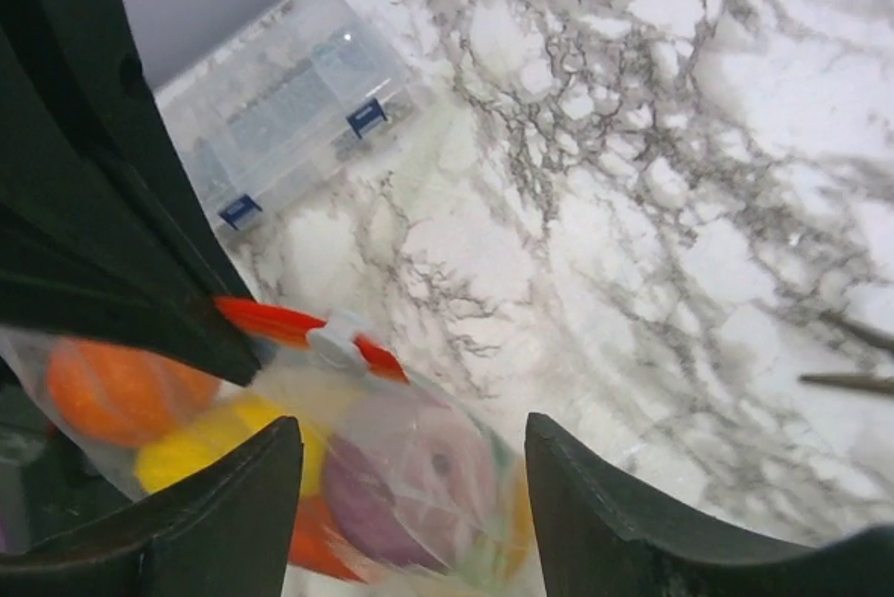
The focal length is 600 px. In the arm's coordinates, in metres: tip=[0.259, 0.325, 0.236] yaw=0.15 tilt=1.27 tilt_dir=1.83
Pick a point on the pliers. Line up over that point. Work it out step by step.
Pliers: at (857, 330)
Going straight down, the gripper lands at: (547, 516)
Gap right in the picture: about 0.178 m
Gap up in the picture: about 0.090 m
Picture right, in the arm's axes = (cos(yaw), sin(yaw)) = (cos(0.15), sin(0.15)) = (0.989, 0.149)
Picture up, in the arm's axes = (-sin(yaw), cos(yaw)) = (-0.149, 0.989)
Move = gap right * picture right + gap up * picture up = 0.178 * (0.989, 0.149) + 0.090 * (-0.149, 0.989) = (0.163, 0.116) m
Target = tip + move = (0.259, 0.325) + (0.163, 0.116) = (0.422, 0.441) m
Distance to move = sqrt(0.163^2 + 0.116^2) = 0.200 m
Lined up before moving (within 0.02 m)? 0.200 >= 0.02, so no
